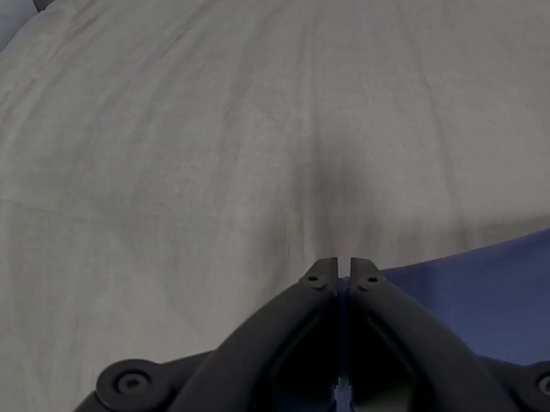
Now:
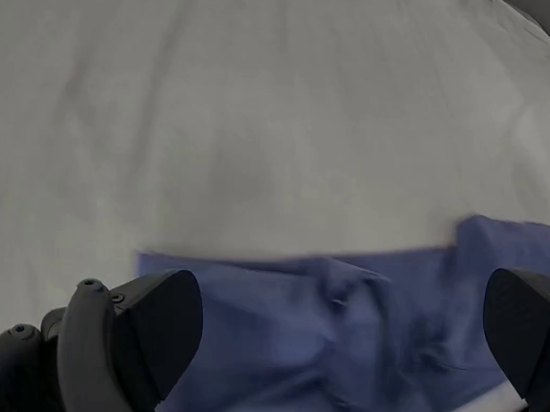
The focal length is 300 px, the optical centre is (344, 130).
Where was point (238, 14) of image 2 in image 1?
[498, 112]
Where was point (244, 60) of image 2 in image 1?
[546, 192]
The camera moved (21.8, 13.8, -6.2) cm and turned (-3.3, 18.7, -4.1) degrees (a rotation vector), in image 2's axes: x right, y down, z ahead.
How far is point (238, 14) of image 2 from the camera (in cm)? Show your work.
In image 1: (498, 112)
Lens distortion: too large to triangulate
Estimated depth ≈ 39.9 cm
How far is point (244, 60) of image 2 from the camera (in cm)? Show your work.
In image 1: (546, 192)
Lens distortion: too large to triangulate
Estimated depth ≈ 34.6 cm
